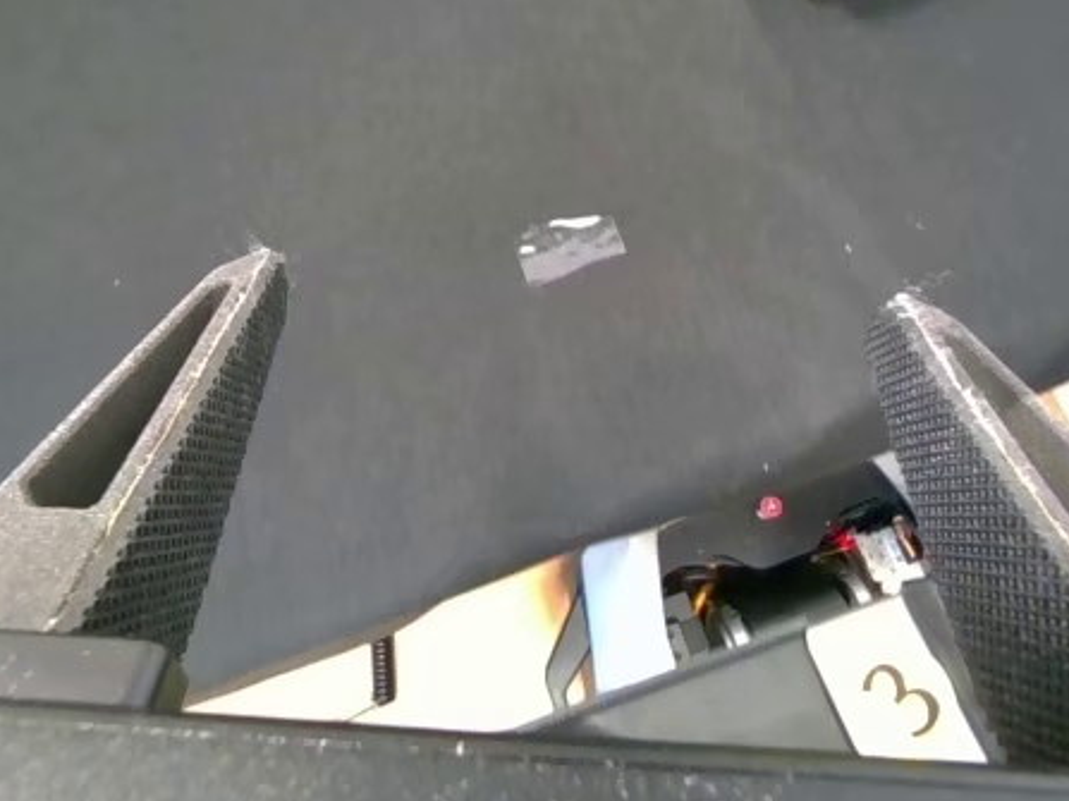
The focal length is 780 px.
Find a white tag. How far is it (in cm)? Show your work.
Location: (888, 685)
Endpoints: (840, 721), (944, 672)
Span in the image = √((944 - 840)² + (721 - 672)²) = 115 px
Actual span ≈ 5.3 cm
Depth = focal length · actual span / span in the image = 780 · 5.3 / 115 = 35.9 cm
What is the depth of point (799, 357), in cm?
41.7
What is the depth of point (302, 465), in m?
0.405
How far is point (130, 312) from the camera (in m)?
0.431
